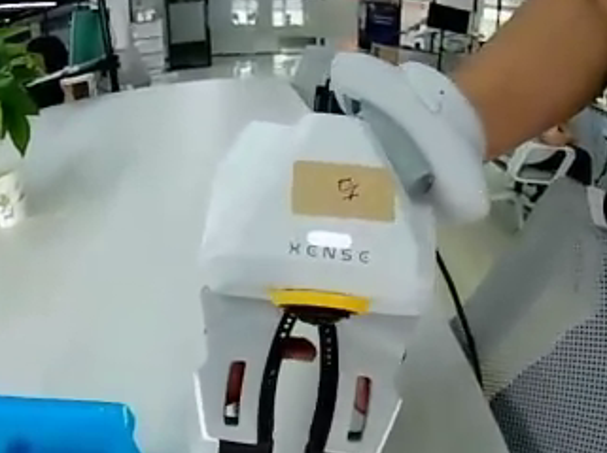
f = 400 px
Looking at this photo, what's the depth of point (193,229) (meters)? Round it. Depth: 0.45 meters.
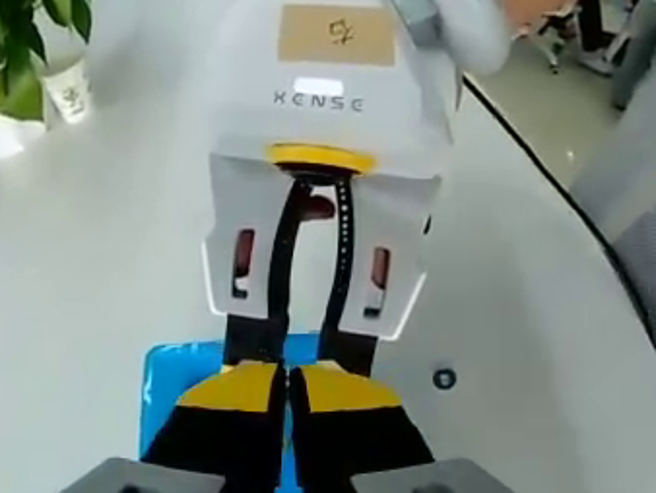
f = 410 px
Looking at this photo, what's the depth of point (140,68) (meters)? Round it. Depth: 0.52 meters.
